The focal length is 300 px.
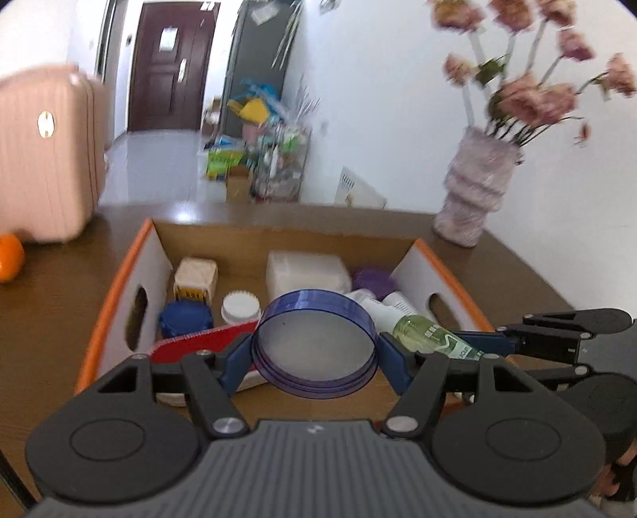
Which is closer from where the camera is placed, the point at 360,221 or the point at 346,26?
the point at 360,221

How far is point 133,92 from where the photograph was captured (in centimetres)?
317.4

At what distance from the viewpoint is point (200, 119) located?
12.573 ft

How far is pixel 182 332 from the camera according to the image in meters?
0.236

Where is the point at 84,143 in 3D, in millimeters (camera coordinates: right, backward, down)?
(-297, -269, -156)

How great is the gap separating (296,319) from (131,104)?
15.733ft

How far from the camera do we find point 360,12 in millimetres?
1203

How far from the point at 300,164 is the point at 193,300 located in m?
1.877

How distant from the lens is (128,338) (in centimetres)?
19.5

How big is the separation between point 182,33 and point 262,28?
1.966 m

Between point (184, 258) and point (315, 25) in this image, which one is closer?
point (184, 258)

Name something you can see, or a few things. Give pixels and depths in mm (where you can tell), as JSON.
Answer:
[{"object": "green spray bottle", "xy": [426, 334]}, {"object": "orange", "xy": [10, 257]}, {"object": "blue jar", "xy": [184, 318], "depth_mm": 249}, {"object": "open cardboard box", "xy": [119, 279], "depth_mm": 198}, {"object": "white cap", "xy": [241, 307], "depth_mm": 282}, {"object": "pink suitcase", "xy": [43, 155]}]

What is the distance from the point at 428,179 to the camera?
3.192 ft

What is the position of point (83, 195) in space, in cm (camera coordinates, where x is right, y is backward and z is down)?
(-30.8, -29.4, -9.3)

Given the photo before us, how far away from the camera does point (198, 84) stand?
348.3 cm

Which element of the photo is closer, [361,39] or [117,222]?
[117,222]

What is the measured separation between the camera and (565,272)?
50.3 centimetres

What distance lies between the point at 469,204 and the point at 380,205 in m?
0.694
